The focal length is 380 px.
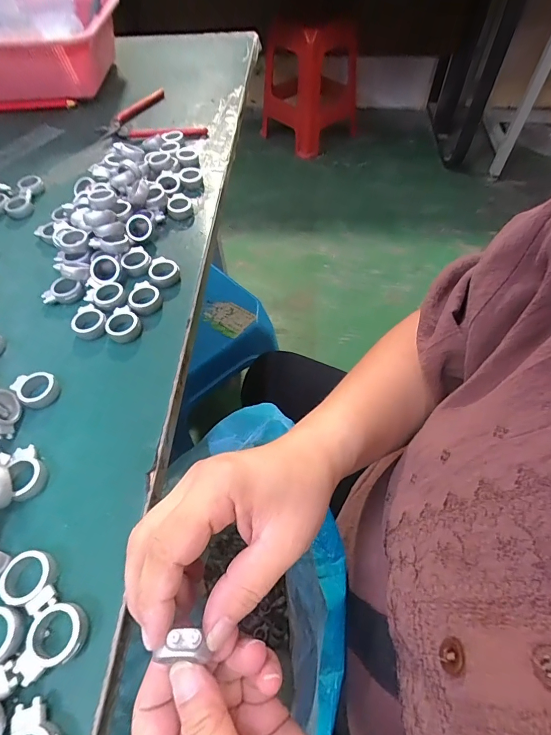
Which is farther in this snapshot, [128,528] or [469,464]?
[128,528]

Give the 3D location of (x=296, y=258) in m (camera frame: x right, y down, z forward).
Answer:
(0.079, -0.401, 1.395)

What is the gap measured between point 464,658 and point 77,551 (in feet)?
0.66

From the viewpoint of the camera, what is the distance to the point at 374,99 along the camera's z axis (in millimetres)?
1908

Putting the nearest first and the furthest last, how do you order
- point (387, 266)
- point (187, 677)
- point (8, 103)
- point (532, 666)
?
point (532, 666) → point (187, 677) → point (8, 103) → point (387, 266)

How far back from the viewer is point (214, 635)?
0.552ft

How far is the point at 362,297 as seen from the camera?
128.6 centimetres

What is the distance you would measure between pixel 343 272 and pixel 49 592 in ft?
4.25

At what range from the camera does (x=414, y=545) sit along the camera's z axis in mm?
202

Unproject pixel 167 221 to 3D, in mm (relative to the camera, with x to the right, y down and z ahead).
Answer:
(-109, -148, 383)

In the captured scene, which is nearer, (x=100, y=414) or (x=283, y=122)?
(x=100, y=414)

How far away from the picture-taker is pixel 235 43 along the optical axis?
632 mm

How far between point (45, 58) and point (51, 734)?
67.2 centimetres

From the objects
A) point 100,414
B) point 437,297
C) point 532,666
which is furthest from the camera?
point 437,297

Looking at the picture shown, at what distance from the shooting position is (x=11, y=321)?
1.043 ft

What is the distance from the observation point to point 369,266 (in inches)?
53.88

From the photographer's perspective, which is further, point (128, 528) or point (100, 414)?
point (100, 414)

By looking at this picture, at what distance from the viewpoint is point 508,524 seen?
0.16 meters

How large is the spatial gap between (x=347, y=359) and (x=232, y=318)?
0.61 m

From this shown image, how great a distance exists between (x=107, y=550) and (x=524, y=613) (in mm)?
207

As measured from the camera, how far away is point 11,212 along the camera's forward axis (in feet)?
1.29

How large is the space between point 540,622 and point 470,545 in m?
0.03

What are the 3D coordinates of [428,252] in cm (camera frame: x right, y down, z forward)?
(59.1, -44.5, 146.4)
